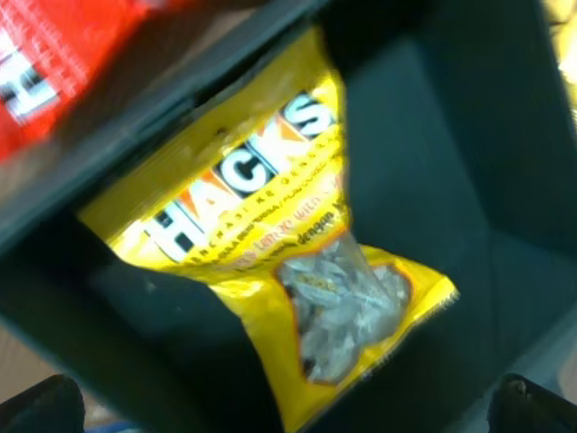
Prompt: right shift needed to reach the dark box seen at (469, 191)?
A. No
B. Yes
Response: B

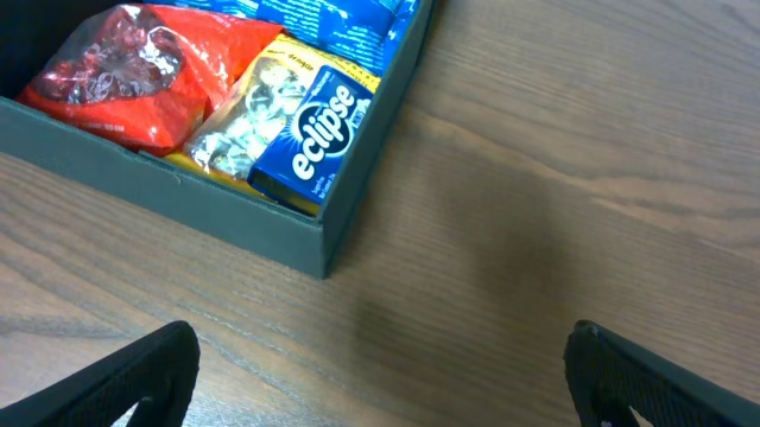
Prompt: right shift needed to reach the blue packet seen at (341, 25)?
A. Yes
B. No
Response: B

